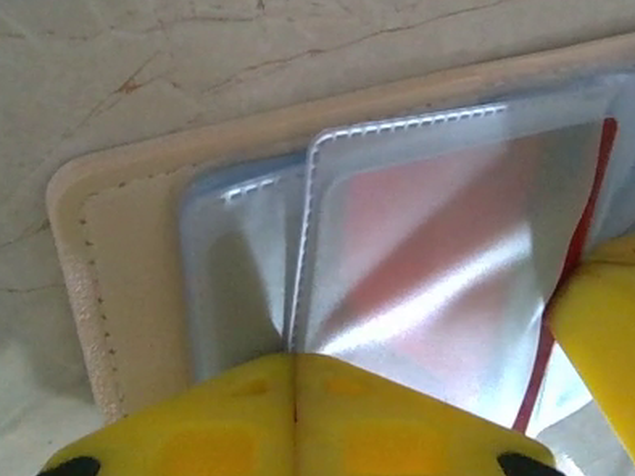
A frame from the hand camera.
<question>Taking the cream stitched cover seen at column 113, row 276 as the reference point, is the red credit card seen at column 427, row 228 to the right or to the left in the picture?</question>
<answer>Right</answer>
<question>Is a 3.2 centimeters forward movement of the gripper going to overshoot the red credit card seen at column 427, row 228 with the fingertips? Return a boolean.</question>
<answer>True</answer>
